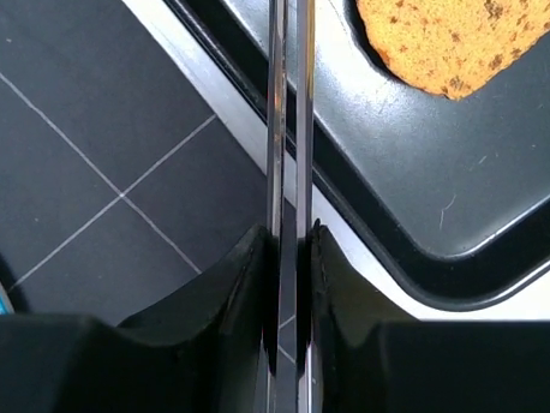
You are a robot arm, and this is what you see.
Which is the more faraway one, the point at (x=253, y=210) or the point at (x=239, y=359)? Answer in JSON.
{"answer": "point at (x=253, y=210)"}
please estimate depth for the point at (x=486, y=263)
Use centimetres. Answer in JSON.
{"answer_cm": 21.9}
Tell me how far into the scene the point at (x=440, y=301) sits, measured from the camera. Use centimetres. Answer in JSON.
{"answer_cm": 21.1}
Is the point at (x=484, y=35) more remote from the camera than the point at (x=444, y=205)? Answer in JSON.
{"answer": false}
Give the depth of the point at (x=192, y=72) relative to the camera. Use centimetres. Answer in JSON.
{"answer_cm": 19.8}
